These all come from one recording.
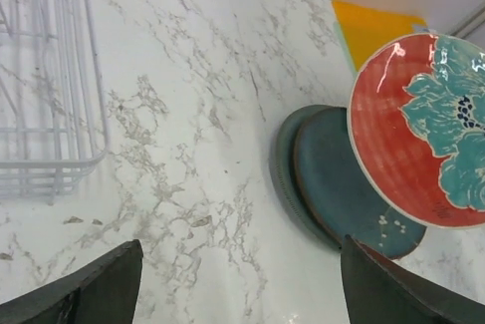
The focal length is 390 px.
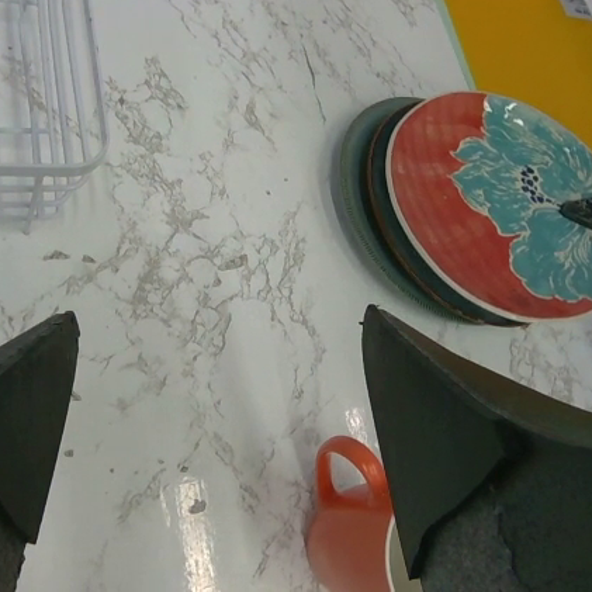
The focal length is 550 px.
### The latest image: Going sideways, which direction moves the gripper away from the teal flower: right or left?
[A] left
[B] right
A

